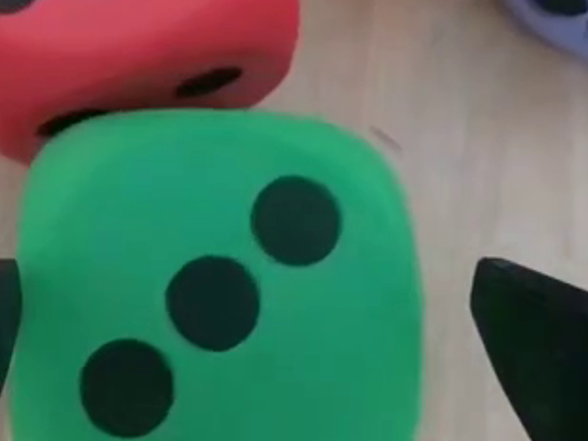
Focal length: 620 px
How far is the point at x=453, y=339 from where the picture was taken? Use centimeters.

20.3 cm

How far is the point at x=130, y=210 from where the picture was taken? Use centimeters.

11.2 cm

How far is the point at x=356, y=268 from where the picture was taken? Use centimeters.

11.8 cm

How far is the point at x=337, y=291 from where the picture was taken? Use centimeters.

11.7 cm

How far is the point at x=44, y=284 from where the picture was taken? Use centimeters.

10.8 cm

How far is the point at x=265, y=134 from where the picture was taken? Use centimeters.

11.9 cm

